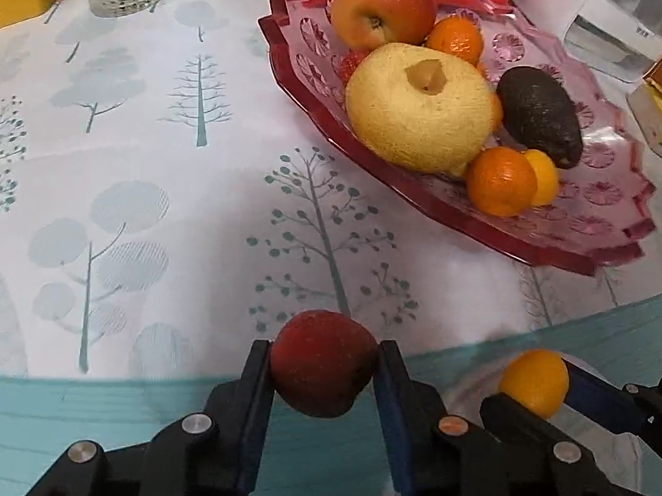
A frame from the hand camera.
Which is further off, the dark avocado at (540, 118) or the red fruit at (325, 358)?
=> dark avocado
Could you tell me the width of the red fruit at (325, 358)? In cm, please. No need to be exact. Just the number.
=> 3
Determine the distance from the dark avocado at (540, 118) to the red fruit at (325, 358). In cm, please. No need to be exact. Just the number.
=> 22
